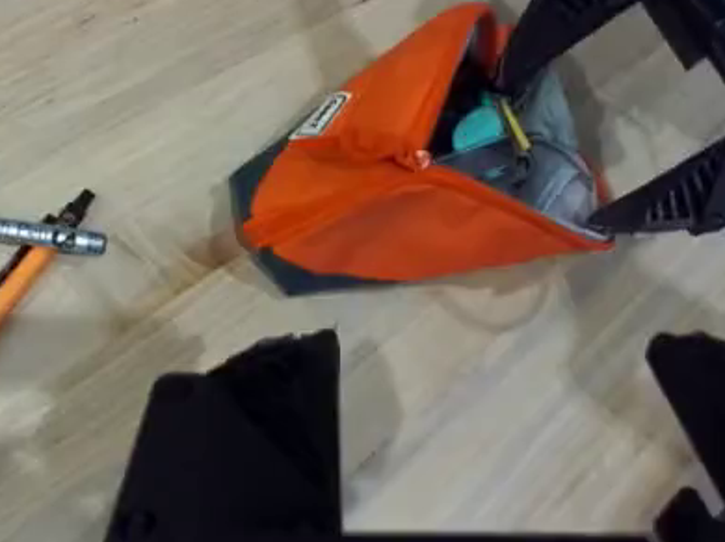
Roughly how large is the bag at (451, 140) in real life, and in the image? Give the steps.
Real size ≈ 21.6 cm
Endpoints: (232, 177), (571, 121)
Size in the image = √((571 - 232)² + (177 - 121)²) = 344 px
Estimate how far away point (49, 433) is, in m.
0.324
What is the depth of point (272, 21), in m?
0.399
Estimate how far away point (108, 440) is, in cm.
33.5
